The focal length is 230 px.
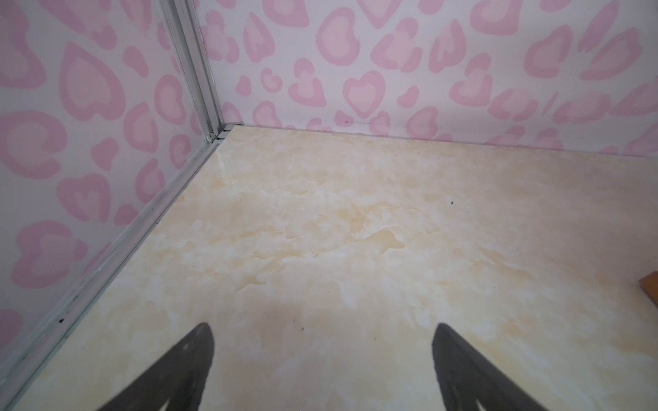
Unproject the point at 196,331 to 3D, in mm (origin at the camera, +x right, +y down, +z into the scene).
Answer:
(-47, 44, 87)

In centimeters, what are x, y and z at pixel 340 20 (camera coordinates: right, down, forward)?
(3.0, -26.2, 34.8)

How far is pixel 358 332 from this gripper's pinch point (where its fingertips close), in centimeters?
11.5

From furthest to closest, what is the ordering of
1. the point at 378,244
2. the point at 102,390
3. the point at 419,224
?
the point at 419,224
the point at 378,244
the point at 102,390

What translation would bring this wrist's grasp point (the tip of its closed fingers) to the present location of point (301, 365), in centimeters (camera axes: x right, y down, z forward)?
(-1.3, 6.4, 8.3)

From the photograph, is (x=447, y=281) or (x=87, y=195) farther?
(x=87, y=195)

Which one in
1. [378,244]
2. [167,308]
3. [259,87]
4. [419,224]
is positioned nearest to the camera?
[167,308]

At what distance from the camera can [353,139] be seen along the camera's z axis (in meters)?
0.408

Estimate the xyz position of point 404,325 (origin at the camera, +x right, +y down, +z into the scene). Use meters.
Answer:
(0.073, 0.096, 0.197)

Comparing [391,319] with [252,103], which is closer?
[391,319]

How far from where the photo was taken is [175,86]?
1.254ft

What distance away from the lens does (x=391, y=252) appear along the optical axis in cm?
24.7

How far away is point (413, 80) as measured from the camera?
386 mm

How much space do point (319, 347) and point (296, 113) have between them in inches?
15.04

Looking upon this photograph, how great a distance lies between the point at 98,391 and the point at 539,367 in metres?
0.329

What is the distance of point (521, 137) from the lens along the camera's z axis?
42.2cm

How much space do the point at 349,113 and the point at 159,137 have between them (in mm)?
321

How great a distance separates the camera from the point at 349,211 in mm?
288

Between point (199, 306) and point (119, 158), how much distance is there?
233 mm

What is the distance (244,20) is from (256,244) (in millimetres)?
336

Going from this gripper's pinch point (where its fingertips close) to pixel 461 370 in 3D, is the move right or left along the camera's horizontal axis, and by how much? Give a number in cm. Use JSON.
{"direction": "right", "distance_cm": 4.7}

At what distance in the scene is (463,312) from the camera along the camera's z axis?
0.205 metres

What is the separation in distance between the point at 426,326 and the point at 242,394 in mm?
153

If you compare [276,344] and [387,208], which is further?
[387,208]

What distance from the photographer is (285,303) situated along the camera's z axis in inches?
8.22

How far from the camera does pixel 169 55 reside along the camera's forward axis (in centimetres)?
36.2

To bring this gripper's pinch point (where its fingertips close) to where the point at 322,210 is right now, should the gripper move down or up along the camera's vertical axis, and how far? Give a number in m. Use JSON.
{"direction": "up", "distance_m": 0.045}
